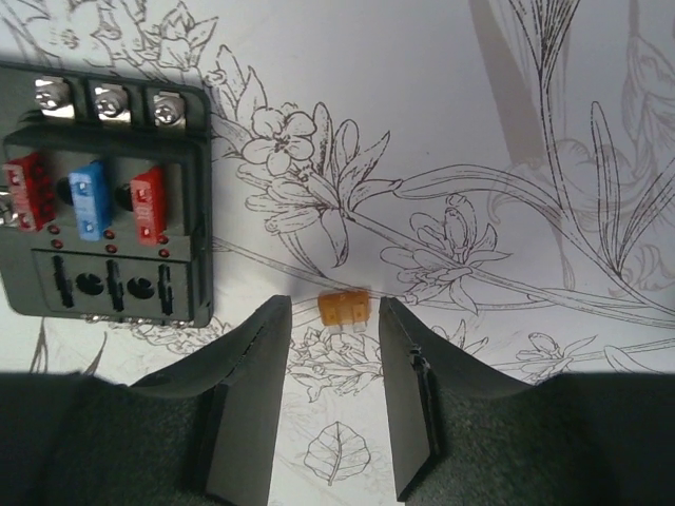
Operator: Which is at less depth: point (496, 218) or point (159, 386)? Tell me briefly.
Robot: Closer: point (159, 386)
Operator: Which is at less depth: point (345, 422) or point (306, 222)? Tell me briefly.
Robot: Closer: point (306, 222)
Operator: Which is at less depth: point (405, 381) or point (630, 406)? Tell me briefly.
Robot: Closer: point (630, 406)
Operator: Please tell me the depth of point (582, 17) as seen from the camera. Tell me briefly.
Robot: 115 millimetres.
